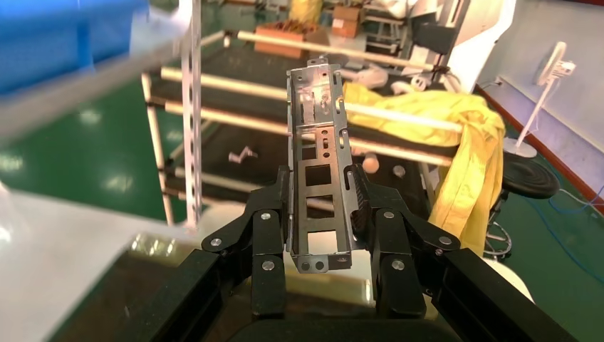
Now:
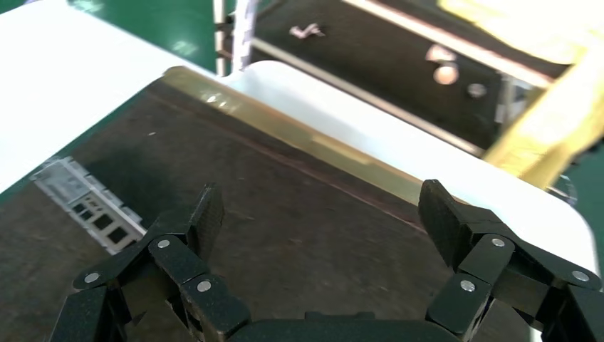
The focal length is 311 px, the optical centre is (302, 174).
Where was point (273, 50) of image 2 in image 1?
[218, 180]
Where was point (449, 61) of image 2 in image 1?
[369, 153]
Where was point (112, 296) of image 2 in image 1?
on the gripper
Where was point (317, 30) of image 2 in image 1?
[251, 152]
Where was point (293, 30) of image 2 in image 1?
[231, 157]
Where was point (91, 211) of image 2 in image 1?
out of view
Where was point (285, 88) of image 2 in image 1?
hidden
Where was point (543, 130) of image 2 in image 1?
[460, 197]
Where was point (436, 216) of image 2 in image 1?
on the gripper
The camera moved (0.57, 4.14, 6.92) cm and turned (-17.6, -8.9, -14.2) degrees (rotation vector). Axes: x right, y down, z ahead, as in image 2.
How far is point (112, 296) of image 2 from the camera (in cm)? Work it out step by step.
Match in image 1: it moves with the camera, so can't triangulate
Depth ≈ 8.9 cm
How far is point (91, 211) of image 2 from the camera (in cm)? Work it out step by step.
Match in image 1: out of view, so can't triangulate
Depth ≈ 29.2 cm
